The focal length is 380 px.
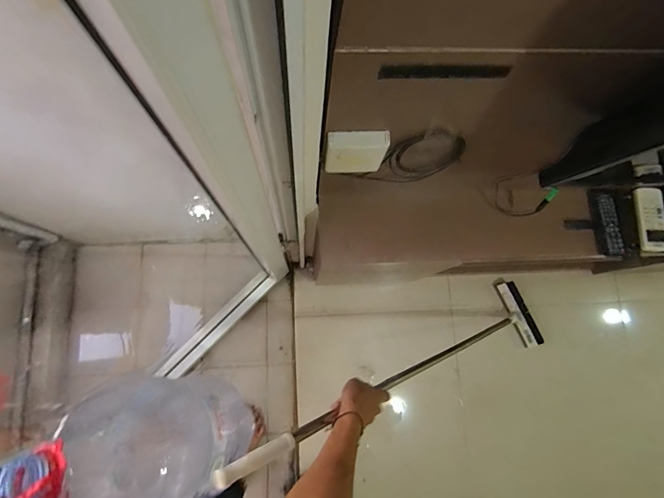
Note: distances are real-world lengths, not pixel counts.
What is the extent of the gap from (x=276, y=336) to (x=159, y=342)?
1.208 ft

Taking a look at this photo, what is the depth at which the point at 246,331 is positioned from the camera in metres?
1.19

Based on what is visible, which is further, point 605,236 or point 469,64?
point 605,236

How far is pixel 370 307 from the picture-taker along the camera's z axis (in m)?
1.19

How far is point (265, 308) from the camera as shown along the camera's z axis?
119.5cm

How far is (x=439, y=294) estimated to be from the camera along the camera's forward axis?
1.23 metres

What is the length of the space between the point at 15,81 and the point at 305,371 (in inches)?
37.71

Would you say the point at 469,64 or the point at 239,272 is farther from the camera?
the point at 239,272

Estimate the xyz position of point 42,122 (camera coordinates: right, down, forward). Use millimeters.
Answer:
(-430, -187, 559)

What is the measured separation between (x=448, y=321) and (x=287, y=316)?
1.693 feet

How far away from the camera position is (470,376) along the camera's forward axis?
4.292 feet

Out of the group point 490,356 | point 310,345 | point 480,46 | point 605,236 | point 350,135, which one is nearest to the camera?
point 480,46

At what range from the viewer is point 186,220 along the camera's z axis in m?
1.12

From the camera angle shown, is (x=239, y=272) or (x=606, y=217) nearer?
(x=606, y=217)

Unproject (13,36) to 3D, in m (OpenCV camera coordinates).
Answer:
(-0.350, -0.234, 0.413)

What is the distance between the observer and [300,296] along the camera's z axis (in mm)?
1190

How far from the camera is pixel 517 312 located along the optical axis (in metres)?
1.17

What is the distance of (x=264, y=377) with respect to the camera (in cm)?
115.3

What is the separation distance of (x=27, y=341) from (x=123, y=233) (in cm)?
37.6

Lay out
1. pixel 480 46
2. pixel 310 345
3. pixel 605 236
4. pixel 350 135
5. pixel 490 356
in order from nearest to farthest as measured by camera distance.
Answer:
pixel 480 46 → pixel 350 135 → pixel 605 236 → pixel 310 345 → pixel 490 356

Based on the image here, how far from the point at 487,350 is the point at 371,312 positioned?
0.47 meters

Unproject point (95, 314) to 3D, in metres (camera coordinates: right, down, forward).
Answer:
(-0.760, 0.212, 1.209)

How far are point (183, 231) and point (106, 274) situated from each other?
0.941 feet
